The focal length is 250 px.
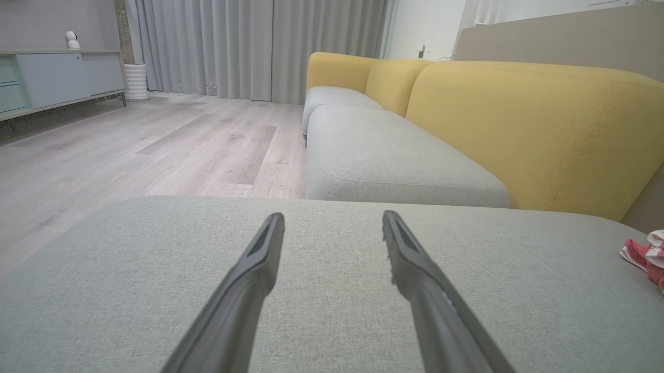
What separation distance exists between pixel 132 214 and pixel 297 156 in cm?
136.7

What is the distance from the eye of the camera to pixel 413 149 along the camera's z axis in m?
0.80

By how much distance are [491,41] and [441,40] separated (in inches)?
22.68

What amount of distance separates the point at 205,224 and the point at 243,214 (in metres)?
0.06

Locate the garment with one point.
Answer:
(645, 256)

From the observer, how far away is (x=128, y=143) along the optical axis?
1.55 m

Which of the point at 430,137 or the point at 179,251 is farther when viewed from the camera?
the point at 430,137

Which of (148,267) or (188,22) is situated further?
(188,22)

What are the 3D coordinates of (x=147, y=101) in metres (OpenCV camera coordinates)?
(-2.030, -1.067, 2.716)

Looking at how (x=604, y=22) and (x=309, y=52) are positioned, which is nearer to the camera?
(x=604, y=22)

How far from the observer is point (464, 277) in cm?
29.2

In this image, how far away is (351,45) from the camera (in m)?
3.32

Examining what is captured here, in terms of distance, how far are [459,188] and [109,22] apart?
140.98 inches

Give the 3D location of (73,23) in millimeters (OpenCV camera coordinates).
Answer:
(-2260, -1536, 2042)

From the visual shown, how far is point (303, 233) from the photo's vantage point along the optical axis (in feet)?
1.12

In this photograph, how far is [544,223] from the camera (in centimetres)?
45.7

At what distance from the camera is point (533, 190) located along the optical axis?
2.264 feet

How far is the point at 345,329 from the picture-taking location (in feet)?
0.73
